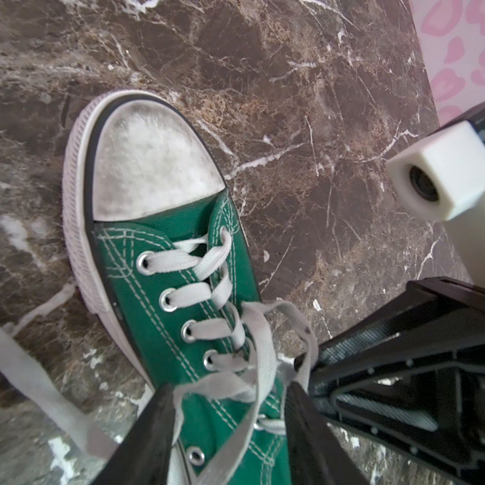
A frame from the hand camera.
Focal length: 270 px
Going by the picture, should the sneaker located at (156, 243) be shifted left or right to make it less off-centre?
Right.
If one arm comes in from the left edge of the photo and another from the right, which arm is nearer to the sneaker, right or left?
Left.
